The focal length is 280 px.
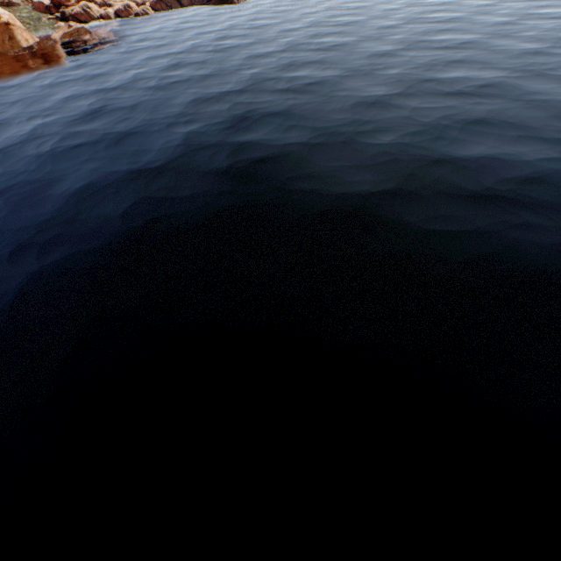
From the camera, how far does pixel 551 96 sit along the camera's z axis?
28.9 m

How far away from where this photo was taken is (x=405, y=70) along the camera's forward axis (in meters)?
37.4

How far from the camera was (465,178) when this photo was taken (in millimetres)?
20688

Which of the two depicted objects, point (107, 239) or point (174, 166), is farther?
point (174, 166)

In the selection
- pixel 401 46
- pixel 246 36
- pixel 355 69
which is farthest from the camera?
pixel 246 36

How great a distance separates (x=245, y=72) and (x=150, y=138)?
2257cm

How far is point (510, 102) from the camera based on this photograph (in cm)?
2870

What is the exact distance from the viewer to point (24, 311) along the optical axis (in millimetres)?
15391

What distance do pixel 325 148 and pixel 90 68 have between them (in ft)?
171

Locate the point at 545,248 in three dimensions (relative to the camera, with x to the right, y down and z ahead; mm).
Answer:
(14970, -1806, 15836)

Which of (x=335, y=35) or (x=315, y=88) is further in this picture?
(x=335, y=35)

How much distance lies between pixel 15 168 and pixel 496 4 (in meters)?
96.2

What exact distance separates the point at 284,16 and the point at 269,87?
55.0 m

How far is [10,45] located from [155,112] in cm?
6800

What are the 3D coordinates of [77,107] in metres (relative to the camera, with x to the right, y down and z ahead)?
(-26.63, -22.72, 36.81)

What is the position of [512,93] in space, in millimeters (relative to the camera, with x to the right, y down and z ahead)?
(24991, -20172, 30234)

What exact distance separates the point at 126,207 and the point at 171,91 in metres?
27.0

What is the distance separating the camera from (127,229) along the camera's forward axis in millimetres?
19453

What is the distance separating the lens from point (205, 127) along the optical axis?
29.8m

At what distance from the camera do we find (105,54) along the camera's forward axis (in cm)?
5659

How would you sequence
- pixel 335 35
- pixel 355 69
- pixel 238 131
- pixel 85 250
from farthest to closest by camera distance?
pixel 335 35 > pixel 355 69 > pixel 238 131 > pixel 85 250

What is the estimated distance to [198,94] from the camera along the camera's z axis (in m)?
36.9

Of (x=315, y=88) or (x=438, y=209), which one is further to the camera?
(x=315, y=88)
